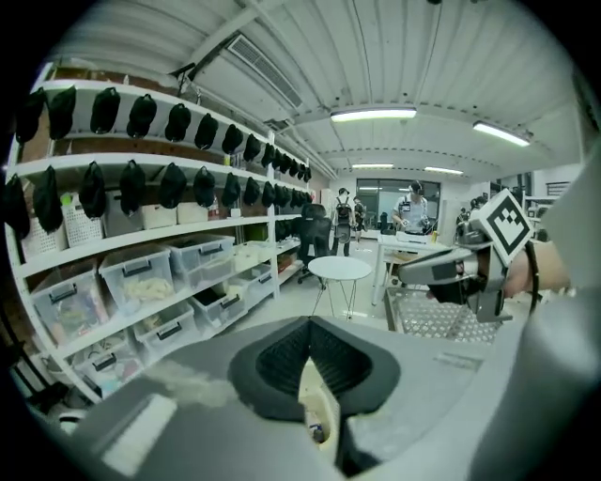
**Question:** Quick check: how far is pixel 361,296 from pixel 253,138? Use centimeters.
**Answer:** 215.6

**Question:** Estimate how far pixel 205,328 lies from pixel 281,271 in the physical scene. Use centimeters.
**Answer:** 128.6

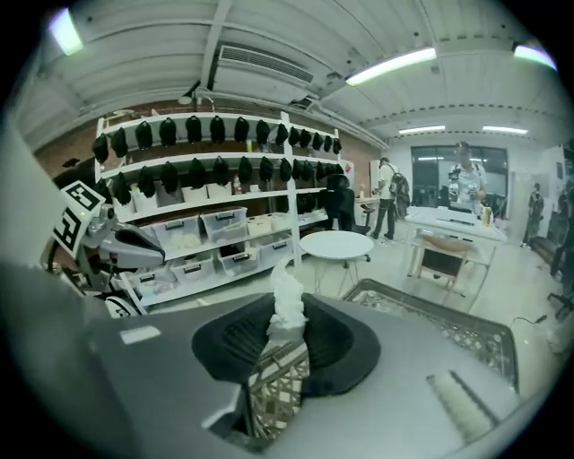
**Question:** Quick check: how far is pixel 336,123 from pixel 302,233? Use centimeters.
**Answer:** 247.2

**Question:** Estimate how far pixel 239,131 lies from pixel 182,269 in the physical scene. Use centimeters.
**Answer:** 142.0

